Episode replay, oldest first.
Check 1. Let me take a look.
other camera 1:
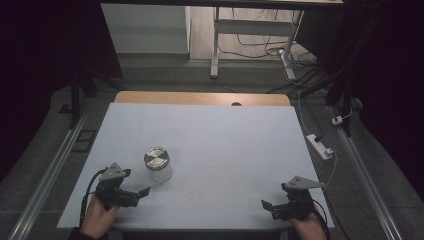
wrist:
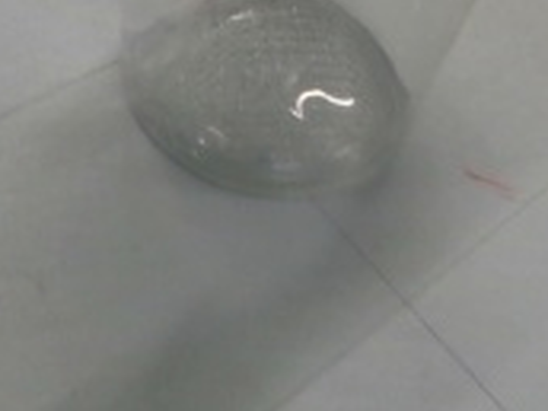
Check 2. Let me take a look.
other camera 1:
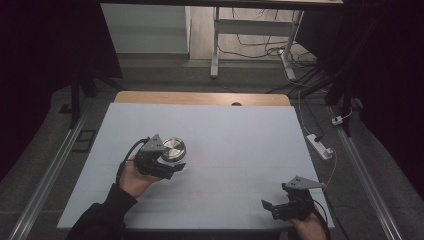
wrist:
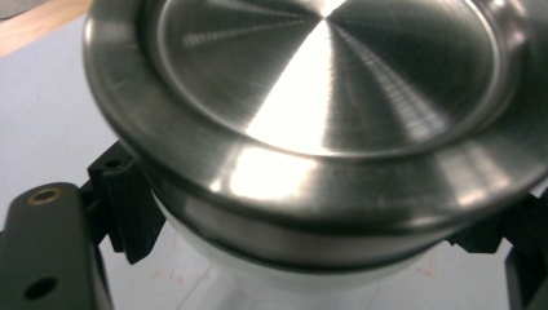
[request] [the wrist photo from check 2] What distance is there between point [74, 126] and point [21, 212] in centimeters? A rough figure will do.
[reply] 21 centimeters
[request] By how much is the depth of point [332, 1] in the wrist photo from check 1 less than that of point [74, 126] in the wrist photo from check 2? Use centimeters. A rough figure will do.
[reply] 4 centimeters
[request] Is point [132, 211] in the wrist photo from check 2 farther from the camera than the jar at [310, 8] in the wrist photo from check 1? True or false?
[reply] False
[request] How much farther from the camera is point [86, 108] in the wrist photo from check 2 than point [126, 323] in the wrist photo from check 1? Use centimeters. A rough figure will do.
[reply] 10 centimeters
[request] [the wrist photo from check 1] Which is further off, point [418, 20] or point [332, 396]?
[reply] Point [418, 20]
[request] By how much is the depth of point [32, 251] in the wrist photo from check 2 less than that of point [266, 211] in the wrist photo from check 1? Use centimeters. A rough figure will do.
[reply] 11 centimeters
